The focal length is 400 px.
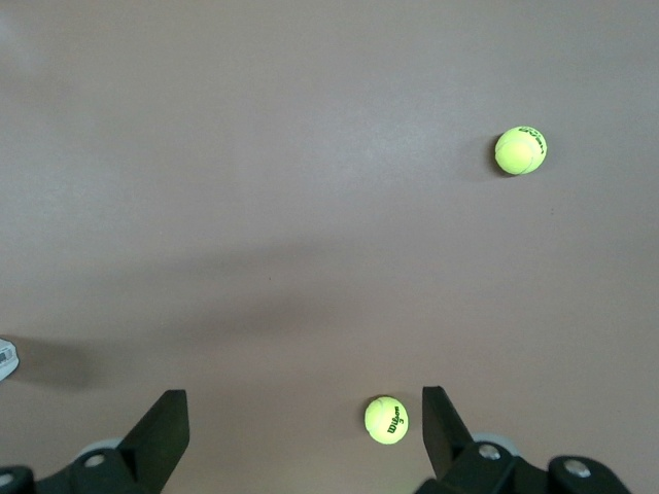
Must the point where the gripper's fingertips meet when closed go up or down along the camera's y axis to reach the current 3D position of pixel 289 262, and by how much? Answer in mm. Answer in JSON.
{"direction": "up", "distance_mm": 37}

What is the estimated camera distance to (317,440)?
67.0 cm

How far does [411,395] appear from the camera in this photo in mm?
658

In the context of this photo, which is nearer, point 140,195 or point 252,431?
point 140,195

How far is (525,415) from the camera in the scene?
66.4cm

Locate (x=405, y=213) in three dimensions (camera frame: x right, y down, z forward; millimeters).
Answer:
(112, -54, 612)

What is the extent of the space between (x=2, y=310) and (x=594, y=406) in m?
0.982

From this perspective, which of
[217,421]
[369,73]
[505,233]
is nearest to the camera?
[369,73]

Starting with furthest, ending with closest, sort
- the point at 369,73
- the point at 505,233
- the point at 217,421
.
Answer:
the point at 217,421 > the point at 505,233 > the point at 369,73

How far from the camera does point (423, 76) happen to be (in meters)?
0.579

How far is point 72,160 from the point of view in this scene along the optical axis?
59.6 centimetres

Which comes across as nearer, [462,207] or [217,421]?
[462,207]

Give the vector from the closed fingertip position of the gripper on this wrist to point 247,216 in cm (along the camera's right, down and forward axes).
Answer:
(-11.8, -10.9, 44.7)

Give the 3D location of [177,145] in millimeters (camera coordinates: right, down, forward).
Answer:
(-231, -154, 593)

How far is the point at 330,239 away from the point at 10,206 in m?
0.493

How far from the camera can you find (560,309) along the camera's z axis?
63.5 centimetres

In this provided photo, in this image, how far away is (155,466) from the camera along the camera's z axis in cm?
12.7

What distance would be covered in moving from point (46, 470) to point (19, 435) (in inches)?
3.01

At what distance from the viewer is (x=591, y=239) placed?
617 millimetres

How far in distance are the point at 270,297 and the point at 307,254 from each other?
0.091 m

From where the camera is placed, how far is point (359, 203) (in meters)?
0.609

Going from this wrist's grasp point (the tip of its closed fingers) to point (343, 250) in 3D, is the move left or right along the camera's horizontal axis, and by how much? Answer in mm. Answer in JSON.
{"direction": "right", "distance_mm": 29}

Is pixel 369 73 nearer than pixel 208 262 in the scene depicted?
Yes

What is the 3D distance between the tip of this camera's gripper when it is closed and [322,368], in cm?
50.5

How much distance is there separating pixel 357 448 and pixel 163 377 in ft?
1.136

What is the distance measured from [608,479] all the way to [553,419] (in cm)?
69.6

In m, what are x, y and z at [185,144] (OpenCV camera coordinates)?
(-0.218, -0.156, 0.593)
